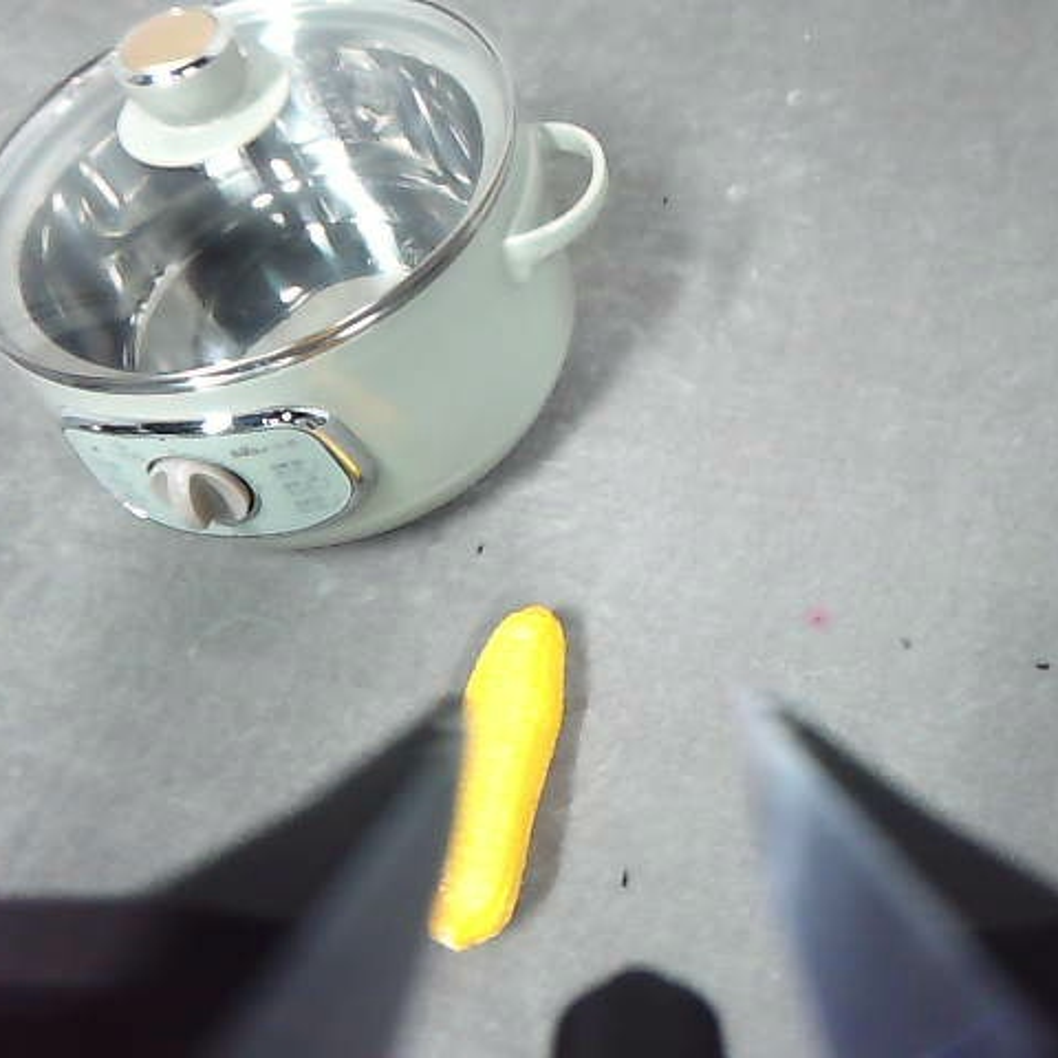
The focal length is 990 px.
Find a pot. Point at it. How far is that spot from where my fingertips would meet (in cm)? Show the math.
Where the fingertips would meet: at (624, 717), depth ≈ 13.4 cm
Pot: at (408, 417), depth ≈ 39.9 cm
Ahead = object depth − fingertip depth = 39.9 − 13.4 = 26.5 cm
Right of the fingertips ≈ -8.7 cm
Down from the fingertips ≈ -6.9 cm
Straight-line distance = √(ahead² + right² + down²) = √(26.5² + (-8.7)² + (-6.9)²) = 28.7 cm
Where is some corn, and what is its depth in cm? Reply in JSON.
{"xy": [501, 763], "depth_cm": 37.5}
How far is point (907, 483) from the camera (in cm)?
45.3
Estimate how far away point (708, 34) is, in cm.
63.3
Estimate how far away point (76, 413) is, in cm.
37.8
